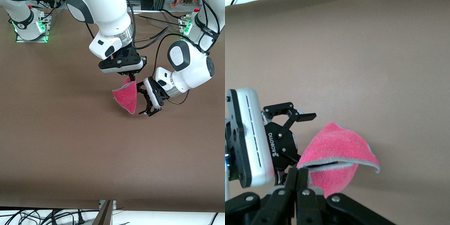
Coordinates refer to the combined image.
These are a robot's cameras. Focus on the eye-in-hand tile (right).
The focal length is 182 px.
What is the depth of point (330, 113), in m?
0.548
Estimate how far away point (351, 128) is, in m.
0.526
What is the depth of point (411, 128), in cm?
48.0
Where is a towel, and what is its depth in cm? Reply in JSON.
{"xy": [341, 155], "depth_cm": 17.8}
